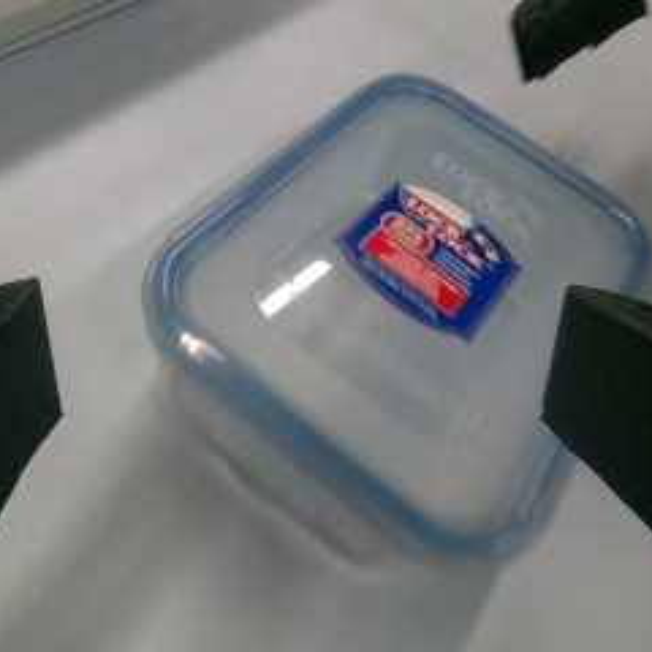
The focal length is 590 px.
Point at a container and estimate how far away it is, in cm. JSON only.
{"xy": [392, 308], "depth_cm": 12.8}
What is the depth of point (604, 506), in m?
0.173
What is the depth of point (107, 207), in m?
0.192
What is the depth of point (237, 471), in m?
0.155
